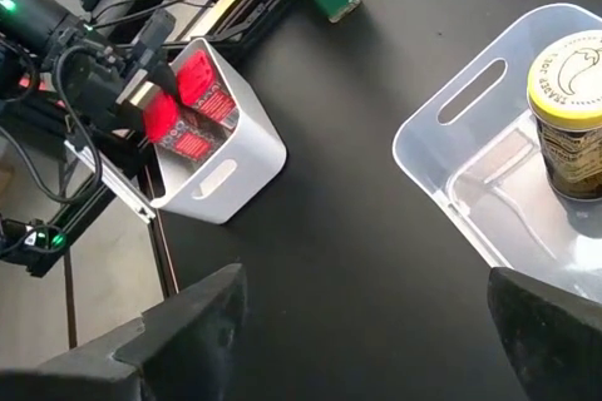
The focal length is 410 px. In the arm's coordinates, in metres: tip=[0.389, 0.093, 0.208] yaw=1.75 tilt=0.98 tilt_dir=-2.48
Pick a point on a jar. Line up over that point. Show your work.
Jar: at (590, 72)
Going straight down, the gripper lands at: (531, 360)
Gap right in the picture ≈ 0.072 m
Gap up in the picture ≈ 0.110 m
Picture right, in the arm's axes = (cos(yaw), sin(yaw)) = (cos(1.75), sin(1.75)) = (-0.178, 0.984)
Picture up, in the arm's axes = (-sin(yaw), cos(yaw)) = (-0.984, -0.178)
Move = gap right × picture right + gap up × picture up = 0.072 × (-0.178, 0.984) + 0.110 × (-0.984, -0.178) = (-0.121, 0.051) m
New position = tip + move = (0.389, 0.093) + (-0.121, 0.051) = (0.268, 0.144) m
Length of the move = √((-0.121)² + 0.051²) = 0.131 m
Already lined up (within 0.02 m)? 0.131 ≥ 0.02, so no
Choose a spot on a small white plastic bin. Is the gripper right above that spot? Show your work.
Small white plastic bin: at (207, 192)
Going straight down, the gripper lands at: (531, 360)
Gap right in the picture ≈ -0.254 m
Gap up in the picture ≈ 0.171 m
Picture right, in the arm's axes = (cos(yaw), sin(yaw)) = (cos(1.75), sin(1.75)) = (-0.178, 0.984)
Picture up, in the arm's axes = (-sin(yaw), cos(yaw)) = (-0.984, -0.178)
Move = gap right × picture right + gap up × picture up = -0.254 × (-0.178, 0.984) + 0.171 × (-0.984, -0.178) = (-0.123, -0.280) m
New position = tip + move = (0.389, 0.093) + (-0.123, -0.280) = (0.266, -0.187) m
Length of the move = √((-0.123)² + (-0.280)²) = 0.306 m
Lined up (within 0.02 m)? 0.306 ≥ 0.02, so no
